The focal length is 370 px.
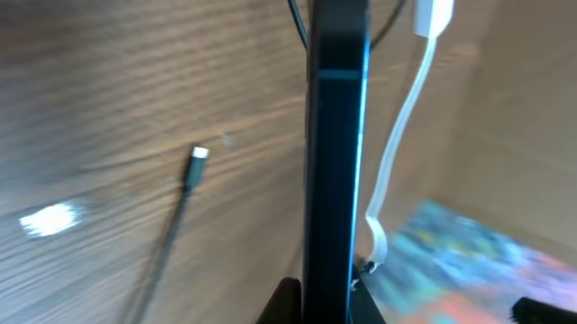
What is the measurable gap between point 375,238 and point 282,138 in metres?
0.46

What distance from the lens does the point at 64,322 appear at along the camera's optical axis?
0.23 meters

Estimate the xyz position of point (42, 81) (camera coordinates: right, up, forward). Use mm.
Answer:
(-107, 35, 165)

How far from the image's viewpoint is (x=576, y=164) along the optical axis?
2.471 feet

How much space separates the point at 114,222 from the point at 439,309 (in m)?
1.16

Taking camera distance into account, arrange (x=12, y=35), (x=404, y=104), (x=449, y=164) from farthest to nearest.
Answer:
(x=449, y=164)
(x=404, y=104)
(x=12, y=35)

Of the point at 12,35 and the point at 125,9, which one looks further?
the point at 125,9

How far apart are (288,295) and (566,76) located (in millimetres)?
870

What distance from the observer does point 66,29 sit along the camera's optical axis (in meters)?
0.16

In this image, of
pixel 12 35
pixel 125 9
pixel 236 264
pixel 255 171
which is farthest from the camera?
pixel 236 264

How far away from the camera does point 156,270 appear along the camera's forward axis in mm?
270

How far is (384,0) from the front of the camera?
14.48 inches

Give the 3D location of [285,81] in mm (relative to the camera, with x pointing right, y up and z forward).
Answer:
(-2, 65, 298)

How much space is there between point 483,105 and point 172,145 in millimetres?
803

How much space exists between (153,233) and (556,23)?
0.83 meters

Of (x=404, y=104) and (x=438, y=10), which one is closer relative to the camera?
(x=438, y=10)

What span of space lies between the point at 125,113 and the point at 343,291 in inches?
6.85

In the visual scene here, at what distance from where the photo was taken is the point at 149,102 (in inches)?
8.26

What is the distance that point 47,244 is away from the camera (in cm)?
19.7

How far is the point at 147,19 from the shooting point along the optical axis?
0.623 feet

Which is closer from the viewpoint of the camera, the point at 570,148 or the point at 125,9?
the point at 125,9

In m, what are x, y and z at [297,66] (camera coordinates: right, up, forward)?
(0.008, 0.078, 0.301)

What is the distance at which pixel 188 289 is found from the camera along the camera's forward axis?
1.014 feet
